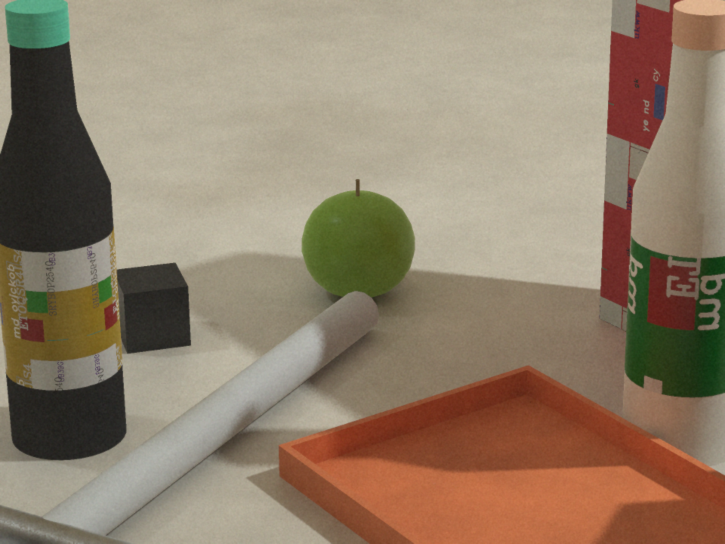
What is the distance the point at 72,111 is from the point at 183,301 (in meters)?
0.192

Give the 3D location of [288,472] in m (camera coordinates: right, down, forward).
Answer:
(-0.037, 0.100, 0.970)

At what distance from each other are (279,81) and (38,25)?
26.72 inches

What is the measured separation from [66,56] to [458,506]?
0.289 metres

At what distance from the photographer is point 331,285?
1.164 meters

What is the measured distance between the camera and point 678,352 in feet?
3.144

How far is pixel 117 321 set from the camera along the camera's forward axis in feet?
3.264

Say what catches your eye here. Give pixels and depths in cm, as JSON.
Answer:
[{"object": "bottle", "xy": [56, 254], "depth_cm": 95.3}]

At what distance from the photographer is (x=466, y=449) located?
3.270 ft

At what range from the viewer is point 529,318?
45.44 inches

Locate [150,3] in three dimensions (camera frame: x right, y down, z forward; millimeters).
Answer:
(-199, -252, 1826)

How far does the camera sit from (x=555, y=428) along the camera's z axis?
1.017m

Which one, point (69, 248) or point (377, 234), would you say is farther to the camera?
point (377, 234)

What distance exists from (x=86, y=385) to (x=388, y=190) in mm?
419

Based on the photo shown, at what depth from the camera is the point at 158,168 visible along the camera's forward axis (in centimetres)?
140.4

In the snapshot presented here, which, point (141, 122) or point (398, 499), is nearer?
point (398, 499)

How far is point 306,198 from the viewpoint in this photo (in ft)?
4.410
